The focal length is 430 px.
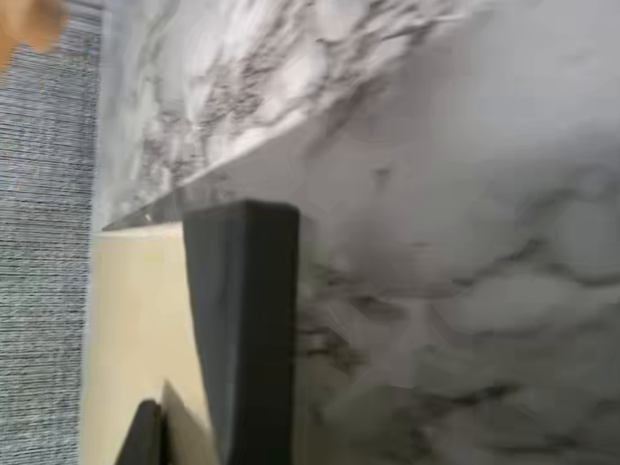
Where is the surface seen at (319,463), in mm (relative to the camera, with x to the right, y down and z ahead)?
(1, 59, 131)

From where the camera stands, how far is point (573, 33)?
80 millimetres

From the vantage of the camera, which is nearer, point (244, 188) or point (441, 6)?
point (441, 6)

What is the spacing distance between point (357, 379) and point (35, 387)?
59.2 cm

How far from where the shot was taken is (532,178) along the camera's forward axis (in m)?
0.085

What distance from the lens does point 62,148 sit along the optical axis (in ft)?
1.799

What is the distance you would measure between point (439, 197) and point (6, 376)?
0.630 m

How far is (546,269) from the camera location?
0.274 feet

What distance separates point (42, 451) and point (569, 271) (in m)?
0.665

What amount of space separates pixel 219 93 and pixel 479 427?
0.162 metres

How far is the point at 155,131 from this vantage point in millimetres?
298

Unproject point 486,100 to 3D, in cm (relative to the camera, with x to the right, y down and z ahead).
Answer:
(3.3, -2.4, 9.2)

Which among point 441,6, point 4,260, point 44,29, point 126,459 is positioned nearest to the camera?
point 126,459

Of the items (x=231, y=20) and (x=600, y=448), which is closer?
(x=600, y=448)

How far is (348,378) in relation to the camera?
4.81 inches

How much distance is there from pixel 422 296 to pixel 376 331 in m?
0.017

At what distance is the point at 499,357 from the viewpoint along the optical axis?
0.090 meters

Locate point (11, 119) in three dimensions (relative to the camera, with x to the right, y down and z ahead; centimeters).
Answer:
(-40.8, -14.3, 51.0)

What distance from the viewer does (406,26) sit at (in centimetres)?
10.8

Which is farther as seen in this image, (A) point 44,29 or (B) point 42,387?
(B) point 42,387

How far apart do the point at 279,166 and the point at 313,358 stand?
6.0cm

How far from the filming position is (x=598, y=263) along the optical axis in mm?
78

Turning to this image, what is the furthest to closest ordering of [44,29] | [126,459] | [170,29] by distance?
[170,29]
[44,29]
[126,459]
